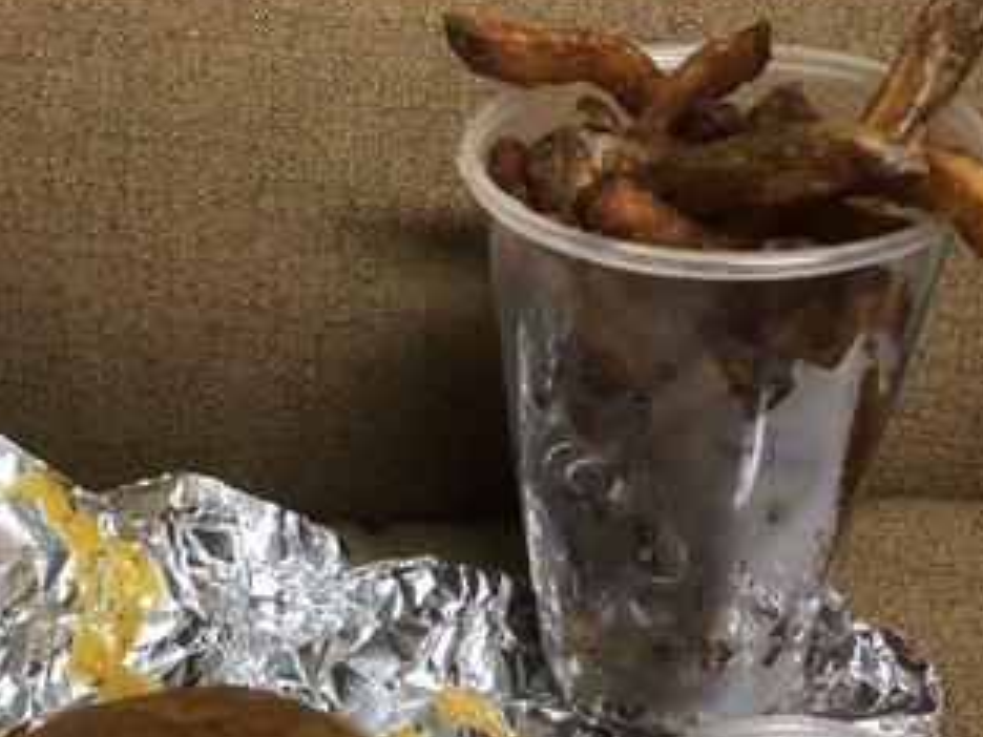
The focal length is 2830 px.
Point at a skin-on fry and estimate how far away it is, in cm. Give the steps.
Position in the image: (779, 168)
Opposite edges: (641, 181), (918, 149)
Span in the image = sqrt((918 - 641)^2 + (181 - 149)^2) = 279 px
Physical span: about 5.0 cm
Depth = focal length * physical span / span in the image = 2830 * 5.0 / 279 = 50.7 cm
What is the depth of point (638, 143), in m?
0.54
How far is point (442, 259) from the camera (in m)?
0.65
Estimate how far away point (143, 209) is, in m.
0.65
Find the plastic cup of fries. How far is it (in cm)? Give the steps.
Position in the image: (694, 407)
Opposite edges: (650, 722), (782, 48)
Span in the image = sqrt((782 - 650)^2 + (722 - 48)^2) = 687 px
Physical span: about 13.4 cm
Depth = focal length * physical span / span in the image = 2830 * 13.4 / 687 = 55.2 cm
